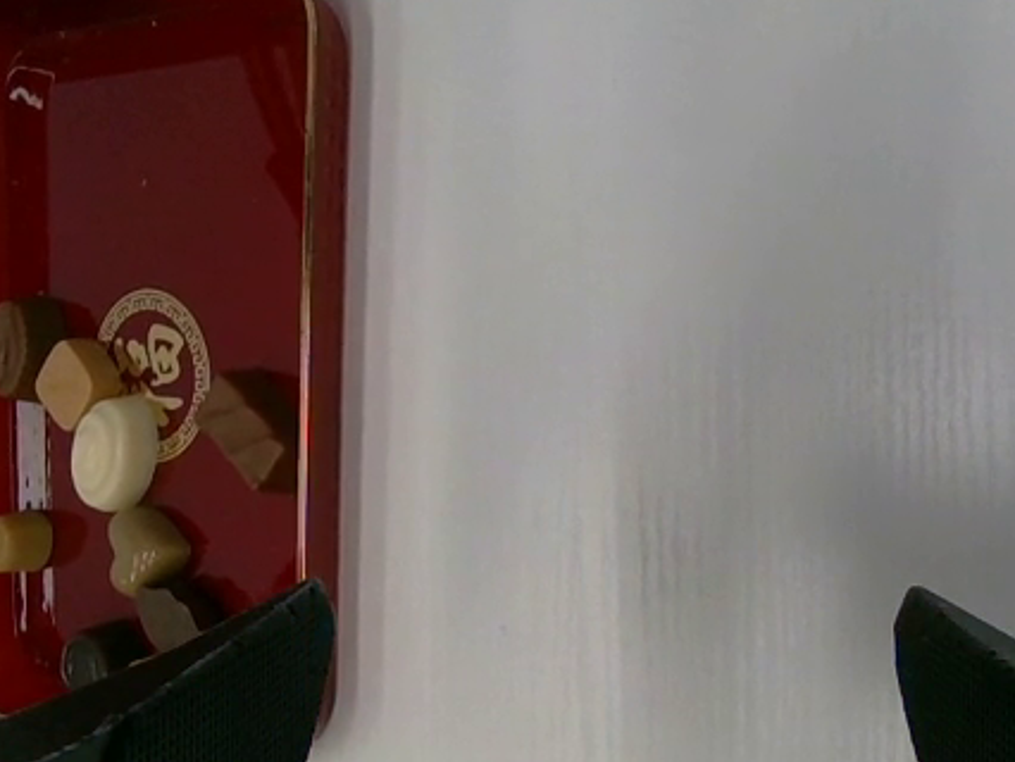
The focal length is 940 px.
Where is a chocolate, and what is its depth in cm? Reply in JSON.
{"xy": [22, 325], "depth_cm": 30.1}
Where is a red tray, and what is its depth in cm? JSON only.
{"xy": [144, 110], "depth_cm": 28.9}
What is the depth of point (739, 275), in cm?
21.3
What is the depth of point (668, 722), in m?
0.230
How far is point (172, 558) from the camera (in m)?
0.290
